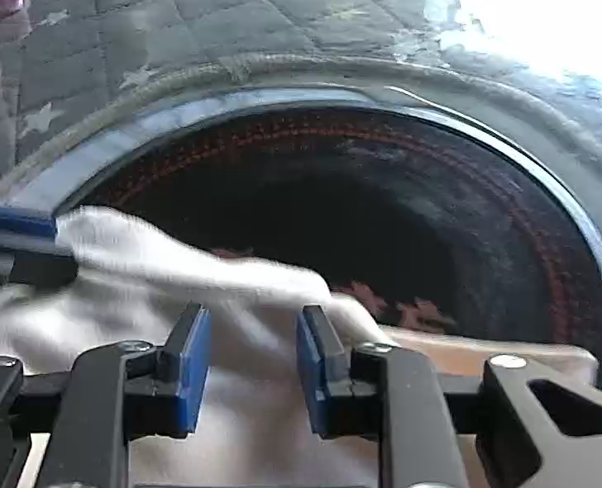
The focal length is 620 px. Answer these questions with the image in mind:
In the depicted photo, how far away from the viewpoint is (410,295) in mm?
220

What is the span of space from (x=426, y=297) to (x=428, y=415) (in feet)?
0.472

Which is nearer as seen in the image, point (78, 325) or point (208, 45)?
point (78, 325)

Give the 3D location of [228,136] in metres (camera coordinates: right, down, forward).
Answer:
(-0.035, -0.052, 0.293)

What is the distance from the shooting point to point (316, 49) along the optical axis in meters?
0.339

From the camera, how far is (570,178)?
0.818 ft

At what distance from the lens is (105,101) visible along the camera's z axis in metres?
0.323

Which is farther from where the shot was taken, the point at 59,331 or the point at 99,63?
the point at 99,63

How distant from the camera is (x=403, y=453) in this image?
69mm

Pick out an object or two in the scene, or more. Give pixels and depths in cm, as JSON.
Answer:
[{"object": "dark round inset", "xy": [418, 194], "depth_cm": 25.4}]

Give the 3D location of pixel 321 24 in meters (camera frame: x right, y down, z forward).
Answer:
(0.014, -0.134, 0.359)

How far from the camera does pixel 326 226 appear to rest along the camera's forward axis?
0.810ft

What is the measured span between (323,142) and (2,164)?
0.547ft

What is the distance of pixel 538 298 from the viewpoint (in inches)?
8.36

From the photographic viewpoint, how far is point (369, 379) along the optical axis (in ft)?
0.326

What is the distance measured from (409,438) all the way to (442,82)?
0.867ft

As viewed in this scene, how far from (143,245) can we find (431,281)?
0.342 feet

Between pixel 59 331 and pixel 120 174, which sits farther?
pixel 120 174
